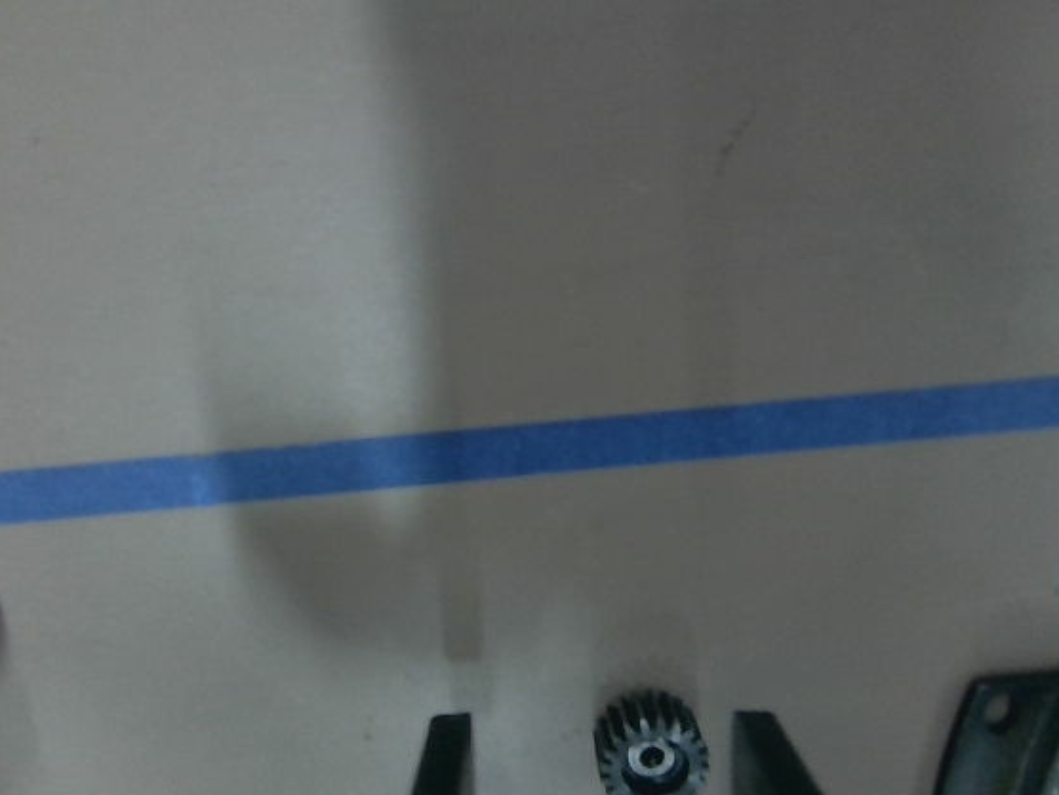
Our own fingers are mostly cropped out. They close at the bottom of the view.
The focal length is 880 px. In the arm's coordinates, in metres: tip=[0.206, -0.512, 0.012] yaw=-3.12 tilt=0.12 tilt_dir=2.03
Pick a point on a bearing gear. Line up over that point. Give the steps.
Bearing gear: pixel (652, 755)
Going straight down, the gripper lands at: (591, 716)
Error right in the picture: about 0.011 m
Error up in the picture: about -0.006 m
Picture right, in the arm's axes = (cos(yaw), sin(yaw)) = (cos(-3.12), sin(-3.12)) = (-1.000, -0.022)
Picture up, in the arm's axes = (-sin(yaw), cos(yaw)) = (0.022, -1.000)
Move = error right * picture right + error up * picture up = 0.011 * (-1.000, -0.022) + (-0.006) * (0.022, -1.000) = (-0.011, 0.006) m
New position = tip + move = (0.206, -0.512) + (-0.011, 0.006) = (0.195, -0.506) m
Length of the move = sqrt((-0.011)^2 + 0.006^2) = 0.013 m
Lined up to begin with (within 0.02 m)? 0.013 < 0.02, so yes
